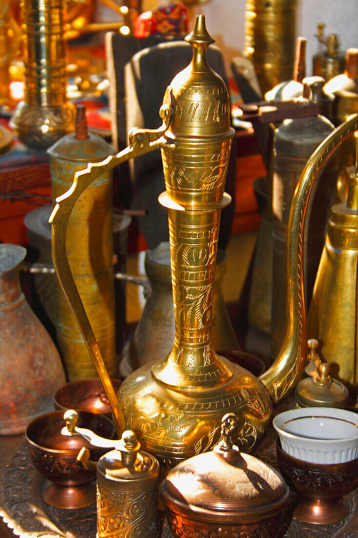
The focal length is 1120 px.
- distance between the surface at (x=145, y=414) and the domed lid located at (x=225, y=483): 3.9 inches
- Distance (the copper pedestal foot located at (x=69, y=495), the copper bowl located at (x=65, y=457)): 1.9 inches
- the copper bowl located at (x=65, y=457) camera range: 32.1 inches
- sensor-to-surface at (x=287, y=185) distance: 40.0 inches
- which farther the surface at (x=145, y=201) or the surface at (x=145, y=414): the surface at (x=145, y=201)
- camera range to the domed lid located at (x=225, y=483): 29.6 inches
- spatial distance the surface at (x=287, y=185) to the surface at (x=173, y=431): 11.8 inches
